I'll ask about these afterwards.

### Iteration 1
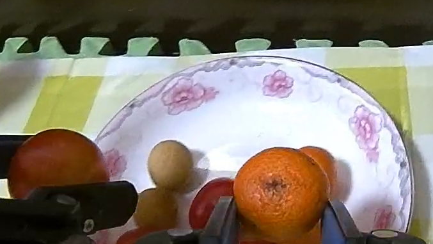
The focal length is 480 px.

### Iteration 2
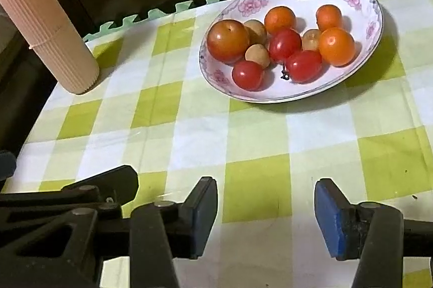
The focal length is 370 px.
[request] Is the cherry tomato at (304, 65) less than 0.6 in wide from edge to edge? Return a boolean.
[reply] False
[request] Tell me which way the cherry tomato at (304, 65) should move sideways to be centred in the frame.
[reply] Left.
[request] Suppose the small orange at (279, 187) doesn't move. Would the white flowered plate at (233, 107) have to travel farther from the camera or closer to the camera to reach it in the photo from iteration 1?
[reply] Closer.
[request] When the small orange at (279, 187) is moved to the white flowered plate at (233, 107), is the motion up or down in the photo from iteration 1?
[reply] Up.
